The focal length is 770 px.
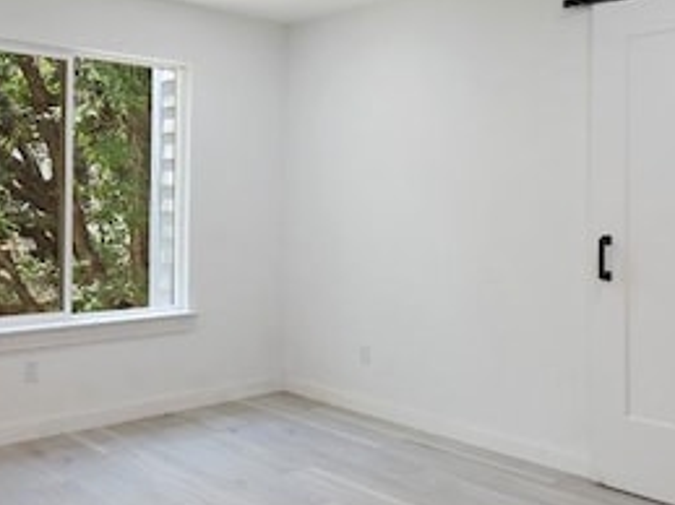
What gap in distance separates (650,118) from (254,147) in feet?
8.21

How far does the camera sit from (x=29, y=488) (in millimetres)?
3403

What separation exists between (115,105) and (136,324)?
137 cm

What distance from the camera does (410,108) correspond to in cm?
471

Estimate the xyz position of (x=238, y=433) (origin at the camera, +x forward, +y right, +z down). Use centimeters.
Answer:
(443, -59, 103)

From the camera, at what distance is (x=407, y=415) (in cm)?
477

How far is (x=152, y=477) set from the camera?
364cm

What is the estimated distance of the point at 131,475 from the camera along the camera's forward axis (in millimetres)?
3654

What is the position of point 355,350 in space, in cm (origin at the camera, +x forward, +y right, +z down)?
(506, 8, 62)

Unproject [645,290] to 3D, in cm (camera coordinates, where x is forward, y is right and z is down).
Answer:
(379, 137, 16)

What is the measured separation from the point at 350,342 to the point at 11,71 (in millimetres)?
2682

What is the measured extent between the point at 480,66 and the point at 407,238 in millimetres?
1088

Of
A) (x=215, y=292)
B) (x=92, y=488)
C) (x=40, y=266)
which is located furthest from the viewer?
(x=215, y=292)

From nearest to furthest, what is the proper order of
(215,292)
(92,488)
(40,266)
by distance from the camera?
(92,488), (40,266), (215,292)

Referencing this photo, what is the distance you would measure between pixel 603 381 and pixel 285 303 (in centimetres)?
229

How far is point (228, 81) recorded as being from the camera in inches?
199

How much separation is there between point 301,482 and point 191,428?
103 centimetres

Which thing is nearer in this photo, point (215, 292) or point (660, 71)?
point (660, 71)

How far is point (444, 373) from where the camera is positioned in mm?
4602

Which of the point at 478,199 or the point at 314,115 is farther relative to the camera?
the point at 314,115

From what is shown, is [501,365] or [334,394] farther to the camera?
[334,394]

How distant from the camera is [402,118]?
187 inches

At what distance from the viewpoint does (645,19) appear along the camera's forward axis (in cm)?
372
